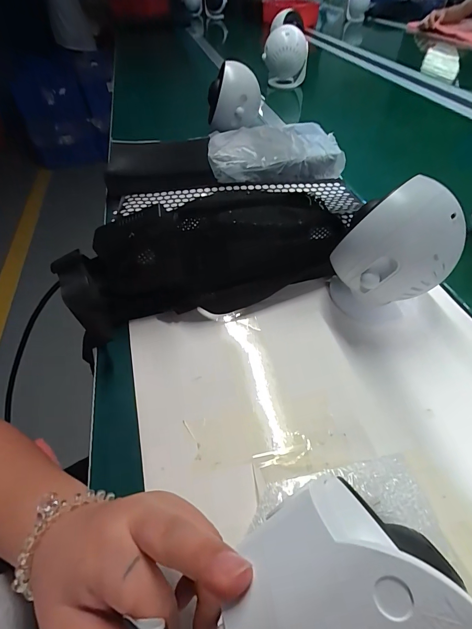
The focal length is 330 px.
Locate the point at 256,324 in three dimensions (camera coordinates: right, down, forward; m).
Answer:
(0.021, 0.010, 0.353)

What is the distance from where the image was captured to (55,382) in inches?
30.79

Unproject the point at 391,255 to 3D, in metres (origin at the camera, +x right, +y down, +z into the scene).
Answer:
(0.129, -0.049, 0.278)

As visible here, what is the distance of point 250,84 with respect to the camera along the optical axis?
579 millimetres

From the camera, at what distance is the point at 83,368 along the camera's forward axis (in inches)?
30.91

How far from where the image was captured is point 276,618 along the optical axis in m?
0.107

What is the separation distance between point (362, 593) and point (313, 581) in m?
0.015

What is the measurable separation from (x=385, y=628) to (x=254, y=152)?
1.747 ft

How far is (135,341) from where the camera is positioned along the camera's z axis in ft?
1.104

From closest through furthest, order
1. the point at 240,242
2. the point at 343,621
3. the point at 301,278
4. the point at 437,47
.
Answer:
the point at 343,621 < the point at 240,242 < the point at 301,278 < the point at 437,47

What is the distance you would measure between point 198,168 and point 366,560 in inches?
20.55

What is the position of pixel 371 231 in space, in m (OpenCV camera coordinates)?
(0.112, -0.069, 0.277)

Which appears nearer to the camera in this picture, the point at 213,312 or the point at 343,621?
the point at 343,621

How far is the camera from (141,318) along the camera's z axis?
359 millimetres

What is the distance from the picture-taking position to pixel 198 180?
0.510 meters

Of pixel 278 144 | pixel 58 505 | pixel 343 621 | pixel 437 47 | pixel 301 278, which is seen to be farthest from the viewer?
pixel 437 47

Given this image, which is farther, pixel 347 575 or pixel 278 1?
pixel 278 1

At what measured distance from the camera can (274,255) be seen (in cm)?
35.5

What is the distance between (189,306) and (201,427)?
131mm

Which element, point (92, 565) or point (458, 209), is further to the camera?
point (458, 209)

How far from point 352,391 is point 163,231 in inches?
9.09

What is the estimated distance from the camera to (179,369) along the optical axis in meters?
0.315

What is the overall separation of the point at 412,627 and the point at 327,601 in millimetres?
24
